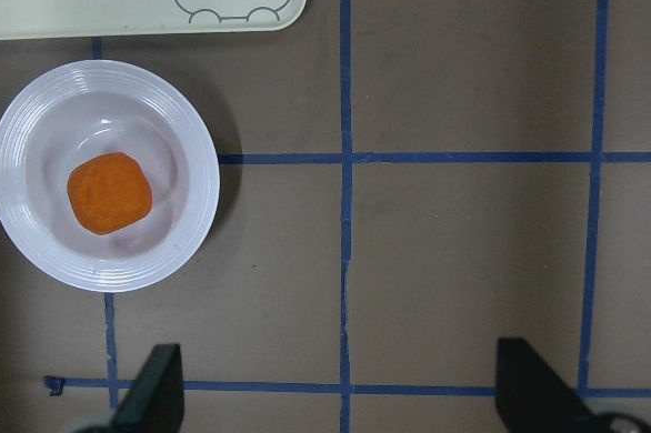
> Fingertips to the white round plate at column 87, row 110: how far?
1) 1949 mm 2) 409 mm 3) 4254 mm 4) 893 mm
2
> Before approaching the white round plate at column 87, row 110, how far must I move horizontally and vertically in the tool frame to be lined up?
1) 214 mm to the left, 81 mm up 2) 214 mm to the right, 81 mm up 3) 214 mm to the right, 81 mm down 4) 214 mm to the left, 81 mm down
1
